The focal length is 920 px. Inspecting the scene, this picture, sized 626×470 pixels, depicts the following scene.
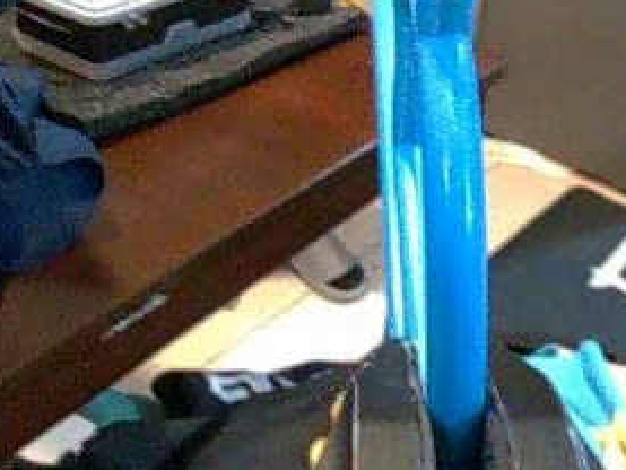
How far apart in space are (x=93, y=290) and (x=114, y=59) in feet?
0.692

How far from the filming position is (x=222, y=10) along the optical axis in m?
0.653

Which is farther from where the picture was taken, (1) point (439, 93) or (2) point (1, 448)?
(2) point (1, 448)

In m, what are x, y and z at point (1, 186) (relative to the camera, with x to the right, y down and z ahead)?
(-0.144, -0.022, 0.434)

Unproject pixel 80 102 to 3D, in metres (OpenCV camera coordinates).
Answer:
(-0.141, -0.080, 0.571)

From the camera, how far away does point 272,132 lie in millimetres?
589

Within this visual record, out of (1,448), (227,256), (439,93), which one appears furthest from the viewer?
(227,256)

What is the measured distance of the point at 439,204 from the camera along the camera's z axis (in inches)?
3.25

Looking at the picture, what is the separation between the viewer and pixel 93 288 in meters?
0.444

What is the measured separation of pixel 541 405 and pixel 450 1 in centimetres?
3.9

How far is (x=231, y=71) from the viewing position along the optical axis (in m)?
0.634

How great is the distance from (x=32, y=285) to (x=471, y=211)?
390 millimetres

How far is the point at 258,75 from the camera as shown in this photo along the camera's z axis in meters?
0.659

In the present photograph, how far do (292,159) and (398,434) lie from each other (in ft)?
1.577

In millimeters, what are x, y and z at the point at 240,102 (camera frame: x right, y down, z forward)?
(-48, -88, 622)

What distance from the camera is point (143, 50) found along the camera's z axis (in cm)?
61.3

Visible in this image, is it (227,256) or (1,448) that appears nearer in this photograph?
(1,448)

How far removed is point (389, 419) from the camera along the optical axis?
0.085 meters

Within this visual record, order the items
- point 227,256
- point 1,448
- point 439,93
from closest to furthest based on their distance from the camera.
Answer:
1. point 439,93
2. point 1,448
3. point 227,256

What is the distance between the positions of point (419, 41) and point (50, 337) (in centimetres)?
35.7

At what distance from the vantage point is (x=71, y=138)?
1.579 feet

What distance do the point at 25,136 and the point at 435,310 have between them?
1.378 ft
